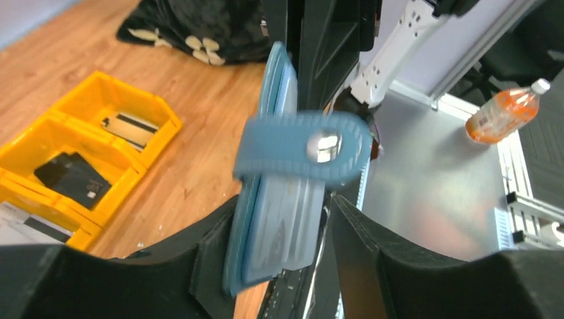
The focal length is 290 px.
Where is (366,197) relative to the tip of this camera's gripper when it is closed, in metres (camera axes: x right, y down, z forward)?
(0.176, 0.058, 0.483)

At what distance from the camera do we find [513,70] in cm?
190.7

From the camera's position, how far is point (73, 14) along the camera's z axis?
709 millimetres

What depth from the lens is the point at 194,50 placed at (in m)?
0.710

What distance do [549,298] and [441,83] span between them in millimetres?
944

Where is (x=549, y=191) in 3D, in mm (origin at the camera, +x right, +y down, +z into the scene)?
(1883, 205, 2034)

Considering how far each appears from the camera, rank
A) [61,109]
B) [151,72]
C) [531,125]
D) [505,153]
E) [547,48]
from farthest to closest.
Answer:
[531,125], [547,48], [505,153], [151,72], [61,109]

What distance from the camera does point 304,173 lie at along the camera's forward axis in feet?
0.318

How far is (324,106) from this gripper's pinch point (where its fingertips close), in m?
0.060

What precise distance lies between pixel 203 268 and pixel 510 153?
1012 mm

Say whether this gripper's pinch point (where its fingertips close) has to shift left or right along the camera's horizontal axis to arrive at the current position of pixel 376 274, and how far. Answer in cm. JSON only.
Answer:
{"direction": "right", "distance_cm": 2.1}

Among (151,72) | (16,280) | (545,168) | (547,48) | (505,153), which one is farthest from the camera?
(545,168)

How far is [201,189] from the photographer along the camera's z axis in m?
0.553

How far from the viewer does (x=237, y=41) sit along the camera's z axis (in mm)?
674

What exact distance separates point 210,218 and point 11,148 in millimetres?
518

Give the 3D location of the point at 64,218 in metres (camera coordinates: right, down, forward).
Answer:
(-0.333, 0.084, 0.425)

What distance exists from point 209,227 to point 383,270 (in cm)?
5.9

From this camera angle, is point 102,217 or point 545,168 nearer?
point 102,217

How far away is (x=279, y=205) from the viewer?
4.36 inches

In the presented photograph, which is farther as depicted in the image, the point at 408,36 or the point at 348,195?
the point at 348,195

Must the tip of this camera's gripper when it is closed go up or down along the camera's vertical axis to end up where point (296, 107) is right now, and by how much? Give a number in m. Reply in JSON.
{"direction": "up", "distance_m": 0.047}

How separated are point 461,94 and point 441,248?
7.118ft

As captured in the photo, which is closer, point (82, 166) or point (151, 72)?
point (82, 166)

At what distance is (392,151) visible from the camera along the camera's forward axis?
0.724 meters

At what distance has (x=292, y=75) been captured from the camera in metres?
0.137

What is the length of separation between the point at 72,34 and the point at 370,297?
876mm

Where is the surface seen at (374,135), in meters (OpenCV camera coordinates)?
(0.217, -0.068, 0.716)
